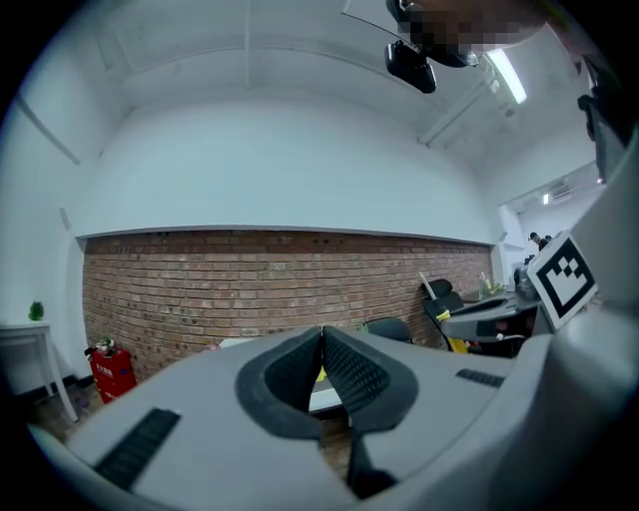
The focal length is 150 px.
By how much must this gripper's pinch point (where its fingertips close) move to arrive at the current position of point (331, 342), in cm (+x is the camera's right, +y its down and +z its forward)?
(0.0, 0.8, -1.4)

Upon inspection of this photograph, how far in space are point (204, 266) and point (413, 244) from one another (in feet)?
5.485

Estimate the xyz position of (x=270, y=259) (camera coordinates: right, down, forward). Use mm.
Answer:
(-318, 36, 931)

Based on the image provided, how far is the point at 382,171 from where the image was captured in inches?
45.99

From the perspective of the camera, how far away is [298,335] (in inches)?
3.68

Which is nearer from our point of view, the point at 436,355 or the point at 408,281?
the point at 436,355

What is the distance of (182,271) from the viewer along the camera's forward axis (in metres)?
0.772

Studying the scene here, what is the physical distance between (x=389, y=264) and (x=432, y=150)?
1.909 metres

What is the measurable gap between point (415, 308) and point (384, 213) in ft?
2.825

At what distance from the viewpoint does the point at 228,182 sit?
0.815m

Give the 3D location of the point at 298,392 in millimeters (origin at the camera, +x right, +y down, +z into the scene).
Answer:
(-14, 88, 75)

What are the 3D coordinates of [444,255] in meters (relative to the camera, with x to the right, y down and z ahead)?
(1.364, 0.008, 1.375)

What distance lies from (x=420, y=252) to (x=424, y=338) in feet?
2.672

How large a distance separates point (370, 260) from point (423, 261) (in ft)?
2.012

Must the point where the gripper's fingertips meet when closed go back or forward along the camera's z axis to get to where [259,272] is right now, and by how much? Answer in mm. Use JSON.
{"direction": "forward", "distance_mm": 790}

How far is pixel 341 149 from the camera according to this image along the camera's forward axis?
3.603ft

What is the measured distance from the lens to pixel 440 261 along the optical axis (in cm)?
133.4

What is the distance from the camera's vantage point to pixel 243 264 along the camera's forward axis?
88.4 cm

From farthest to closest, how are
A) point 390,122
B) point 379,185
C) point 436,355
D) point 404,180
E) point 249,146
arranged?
point 390,122 → point 404,180 → point 379,185 → point 249,146 → point 436,355

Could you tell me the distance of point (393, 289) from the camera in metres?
1.114

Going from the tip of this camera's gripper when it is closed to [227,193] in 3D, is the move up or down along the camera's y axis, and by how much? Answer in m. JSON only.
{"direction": "up", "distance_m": 0.429}

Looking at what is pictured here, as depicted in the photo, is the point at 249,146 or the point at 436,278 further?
the point at 436,278

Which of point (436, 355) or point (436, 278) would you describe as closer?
point (436, 355)

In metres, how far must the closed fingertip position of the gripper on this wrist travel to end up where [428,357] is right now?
0.071

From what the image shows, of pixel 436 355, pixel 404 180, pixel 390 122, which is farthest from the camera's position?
pixel 390 122

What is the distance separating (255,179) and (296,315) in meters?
0.911

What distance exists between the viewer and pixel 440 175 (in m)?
1.476
